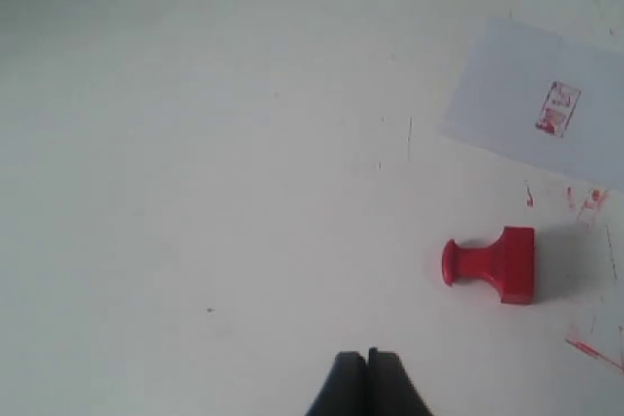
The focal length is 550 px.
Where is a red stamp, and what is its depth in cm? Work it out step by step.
Location: (555, 115)
Edge pixels: (545, 103), (572, 114)
Size in pixels = √((572 − 545)² + (114 − 103)²) = 29 px
Physical size ≈ 1.9 cm
Depth = focal length × physical size ÷ size in pixels = 550 × 1.9 ÷ 29 = 36.0 cm
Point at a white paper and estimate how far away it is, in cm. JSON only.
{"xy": [611, 98], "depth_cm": 38.2}
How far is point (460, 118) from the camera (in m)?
0.379
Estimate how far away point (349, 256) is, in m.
0.345
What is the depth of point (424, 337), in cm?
32.4
